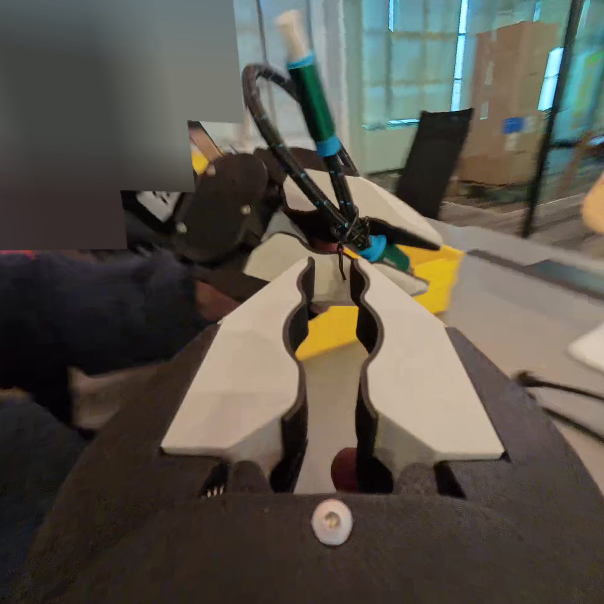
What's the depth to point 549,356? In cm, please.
41.4 centimeters
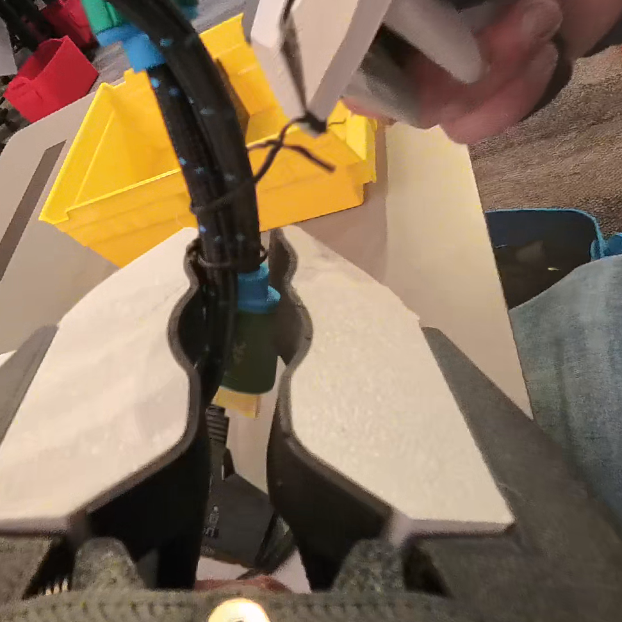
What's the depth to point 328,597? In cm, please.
5.5 centimeters
